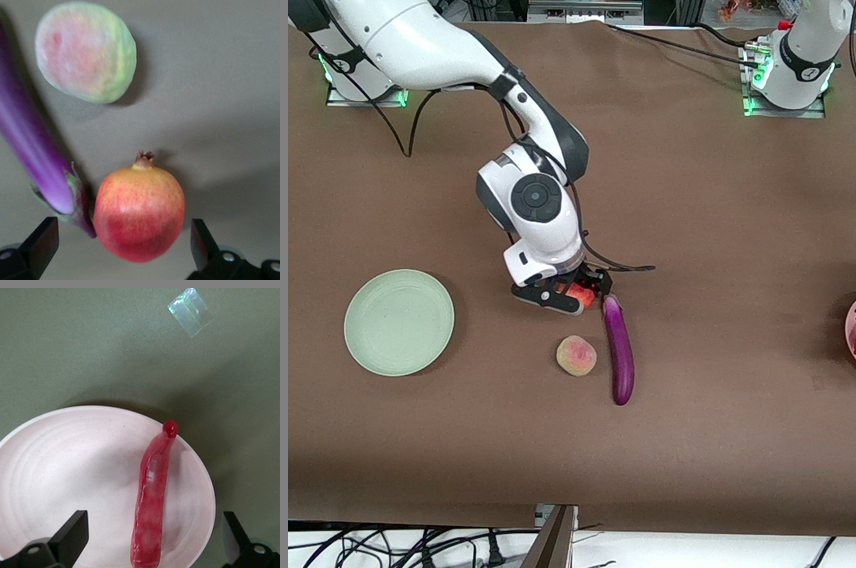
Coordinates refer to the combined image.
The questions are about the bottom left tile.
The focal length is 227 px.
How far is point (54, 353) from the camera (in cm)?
17.3
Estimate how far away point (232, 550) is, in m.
0.122
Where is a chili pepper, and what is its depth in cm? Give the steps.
Position in the image: (151, 504)
Edges: (138, 491), (165, 495)
Apparent size = sqrt((165 - 138)^2 + (495 - 491)^2) = 27 px
True size: about 2.3 cm
Depth = focal length * true size / apparent size = 227 * 2.3 / 27 = 19.3 cm
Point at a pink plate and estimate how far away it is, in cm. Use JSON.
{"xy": [57, 474], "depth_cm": 19.8}
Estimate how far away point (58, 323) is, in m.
0.167
